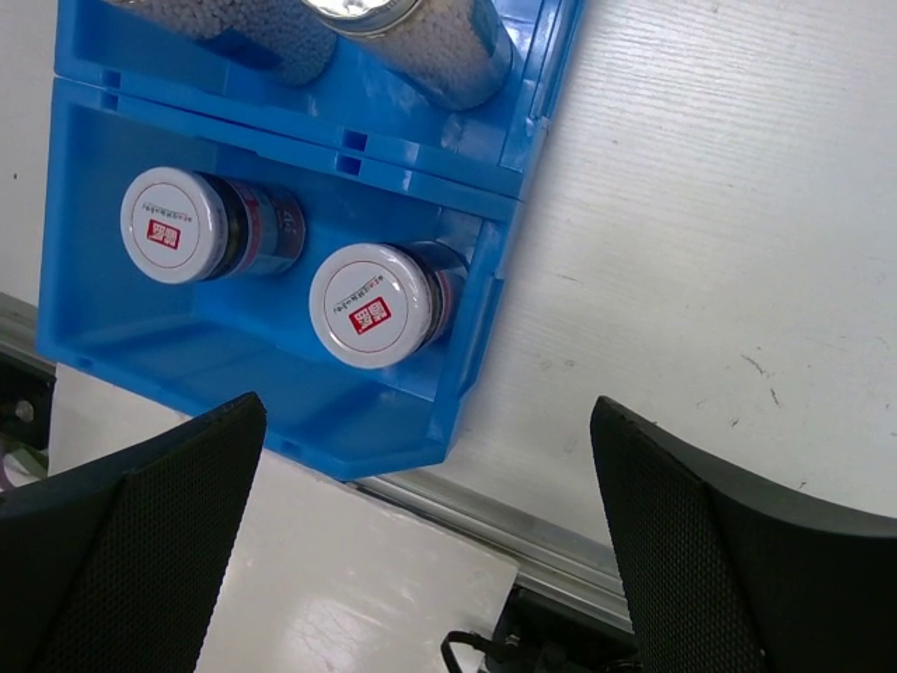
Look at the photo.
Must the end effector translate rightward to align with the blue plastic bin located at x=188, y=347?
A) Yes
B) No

B

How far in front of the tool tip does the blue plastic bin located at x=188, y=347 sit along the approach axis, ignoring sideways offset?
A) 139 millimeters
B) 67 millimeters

A

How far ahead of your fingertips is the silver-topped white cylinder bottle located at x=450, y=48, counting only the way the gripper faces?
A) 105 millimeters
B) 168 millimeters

B

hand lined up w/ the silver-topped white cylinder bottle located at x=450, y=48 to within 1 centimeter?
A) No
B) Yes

A

